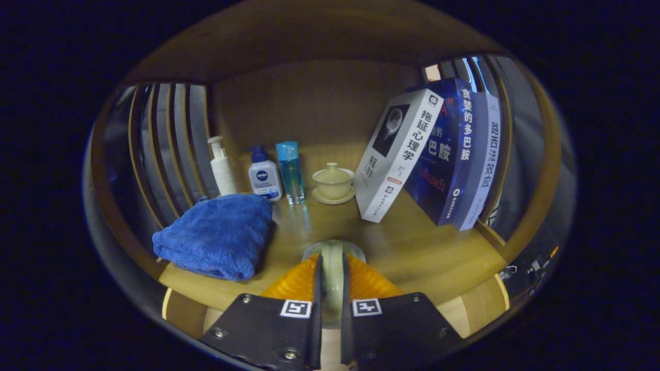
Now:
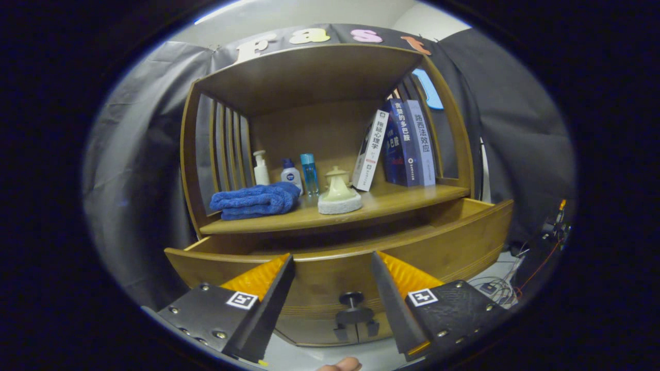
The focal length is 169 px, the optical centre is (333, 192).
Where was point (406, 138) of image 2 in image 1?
[465, 155]
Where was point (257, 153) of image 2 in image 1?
[212, 140]
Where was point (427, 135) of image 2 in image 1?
[496, 160]
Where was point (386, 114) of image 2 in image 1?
[440, 101]
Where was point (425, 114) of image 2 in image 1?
[504, 126]
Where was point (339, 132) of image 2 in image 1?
[344, 105]
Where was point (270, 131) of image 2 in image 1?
[237, 100]
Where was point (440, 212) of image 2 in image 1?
hidden
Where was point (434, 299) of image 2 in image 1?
on the gripper
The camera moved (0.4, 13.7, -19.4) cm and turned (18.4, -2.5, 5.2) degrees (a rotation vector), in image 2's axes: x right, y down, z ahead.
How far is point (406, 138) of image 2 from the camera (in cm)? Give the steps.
In image 1: (465, 155)
Lens distortion: too large to triangulate
Estimated depth ≈ 37.5 cm
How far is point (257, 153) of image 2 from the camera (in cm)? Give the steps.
In image 1: (212, 140)
Lens distortion: too large to triangulate
Estimated depth ≈ 49.2 cm
